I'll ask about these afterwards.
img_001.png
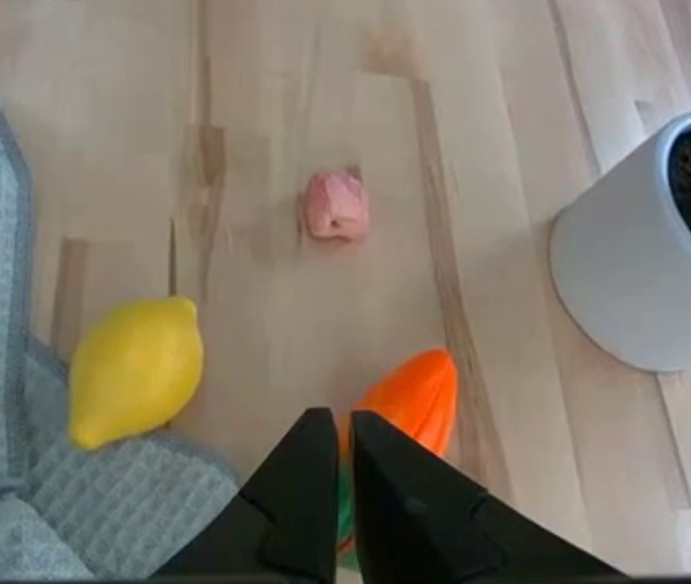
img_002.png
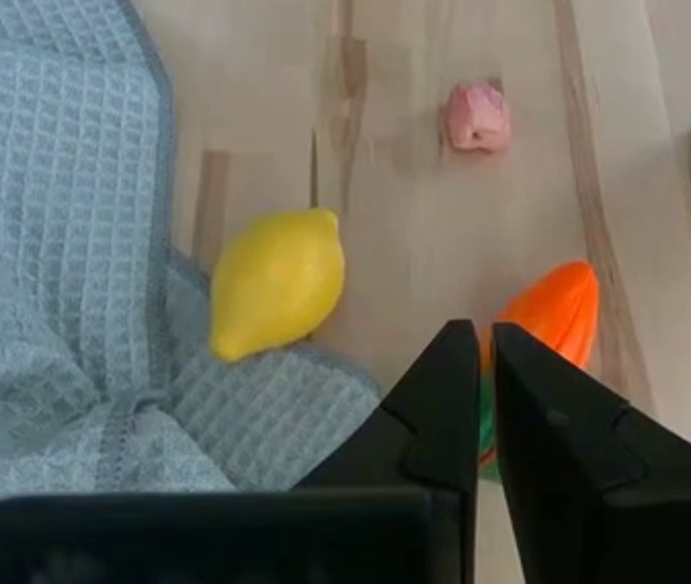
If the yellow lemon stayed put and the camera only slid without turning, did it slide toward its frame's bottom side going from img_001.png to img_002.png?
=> yes
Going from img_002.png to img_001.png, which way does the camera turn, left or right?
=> right
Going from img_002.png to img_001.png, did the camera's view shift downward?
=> no
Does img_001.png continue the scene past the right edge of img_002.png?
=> yes
